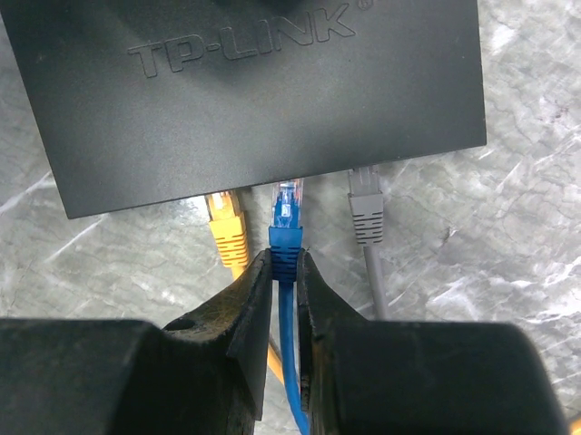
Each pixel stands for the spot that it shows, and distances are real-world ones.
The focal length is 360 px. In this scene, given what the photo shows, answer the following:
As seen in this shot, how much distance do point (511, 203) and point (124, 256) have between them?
17.6cm

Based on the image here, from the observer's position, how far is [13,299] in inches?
6.83

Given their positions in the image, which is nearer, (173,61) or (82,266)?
(173,61)

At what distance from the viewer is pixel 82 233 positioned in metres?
0.165

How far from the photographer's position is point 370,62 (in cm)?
12.1

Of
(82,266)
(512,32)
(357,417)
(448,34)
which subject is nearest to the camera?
(357,417)

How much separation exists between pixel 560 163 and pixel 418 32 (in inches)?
3.44

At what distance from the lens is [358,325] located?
0.035 meters

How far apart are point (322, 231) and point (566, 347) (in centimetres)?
13.0

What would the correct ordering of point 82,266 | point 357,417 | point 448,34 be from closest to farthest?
point 357,417
point 448,34
point 82,266

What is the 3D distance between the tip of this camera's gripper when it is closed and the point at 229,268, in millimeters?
32

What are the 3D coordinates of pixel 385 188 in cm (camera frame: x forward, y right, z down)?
(15.5, 3.8, -1.2)

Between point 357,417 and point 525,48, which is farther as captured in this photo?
point 525,48

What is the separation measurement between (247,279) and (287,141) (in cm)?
5.1

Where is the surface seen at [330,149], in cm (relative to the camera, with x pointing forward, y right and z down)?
(12.8, 1.2, -2.4)

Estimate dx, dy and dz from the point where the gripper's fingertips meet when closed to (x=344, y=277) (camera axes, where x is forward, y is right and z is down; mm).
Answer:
(16, 27, 10)

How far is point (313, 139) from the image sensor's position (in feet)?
0.418

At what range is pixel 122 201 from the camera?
0.134 metres

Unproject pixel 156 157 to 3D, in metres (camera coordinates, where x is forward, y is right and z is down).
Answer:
(0.130, -0.051, -0.021)

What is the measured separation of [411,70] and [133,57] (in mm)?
95

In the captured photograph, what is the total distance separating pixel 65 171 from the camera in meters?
0.132

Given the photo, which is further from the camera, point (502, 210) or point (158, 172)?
point (502, 210)

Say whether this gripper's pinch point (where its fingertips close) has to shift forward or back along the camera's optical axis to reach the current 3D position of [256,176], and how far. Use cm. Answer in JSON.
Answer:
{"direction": "back", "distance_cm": 1.8}

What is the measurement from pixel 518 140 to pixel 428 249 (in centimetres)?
5.9

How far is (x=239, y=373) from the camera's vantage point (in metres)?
0.069

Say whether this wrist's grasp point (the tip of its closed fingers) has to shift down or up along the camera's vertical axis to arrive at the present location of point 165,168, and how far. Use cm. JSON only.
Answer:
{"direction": "up", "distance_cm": 3.6}

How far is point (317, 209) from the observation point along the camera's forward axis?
158 mm
